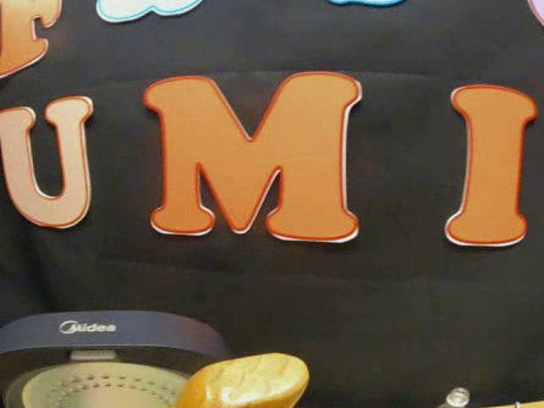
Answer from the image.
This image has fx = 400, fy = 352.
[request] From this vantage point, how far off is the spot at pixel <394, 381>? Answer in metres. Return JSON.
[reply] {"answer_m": 0.683}
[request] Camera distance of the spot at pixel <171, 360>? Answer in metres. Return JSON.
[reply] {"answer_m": 0.240}
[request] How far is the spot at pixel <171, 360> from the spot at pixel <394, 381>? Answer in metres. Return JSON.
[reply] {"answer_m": 0.614}
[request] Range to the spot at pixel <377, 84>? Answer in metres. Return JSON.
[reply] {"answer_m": 0.613}
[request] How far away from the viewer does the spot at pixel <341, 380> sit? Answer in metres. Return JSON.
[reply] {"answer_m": 0.698}
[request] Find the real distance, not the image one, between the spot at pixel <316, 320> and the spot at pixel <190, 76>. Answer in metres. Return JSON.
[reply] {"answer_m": 0.552}
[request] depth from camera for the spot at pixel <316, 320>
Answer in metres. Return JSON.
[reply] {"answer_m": 0.689}
